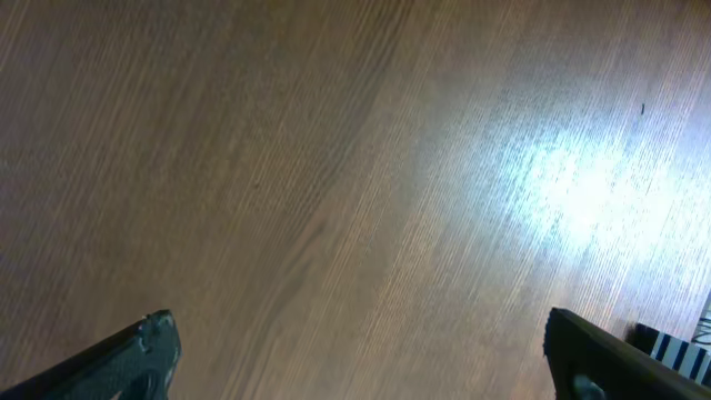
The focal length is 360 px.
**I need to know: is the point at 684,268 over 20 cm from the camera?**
Yep

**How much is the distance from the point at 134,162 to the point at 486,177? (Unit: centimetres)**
Around 29.7 cm

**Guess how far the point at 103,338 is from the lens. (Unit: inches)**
Around 11.3 in

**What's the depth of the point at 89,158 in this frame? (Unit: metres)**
Around 0.284 m

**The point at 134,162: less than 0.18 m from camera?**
Nope

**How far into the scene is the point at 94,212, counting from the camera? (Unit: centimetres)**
Around 28.5 cm

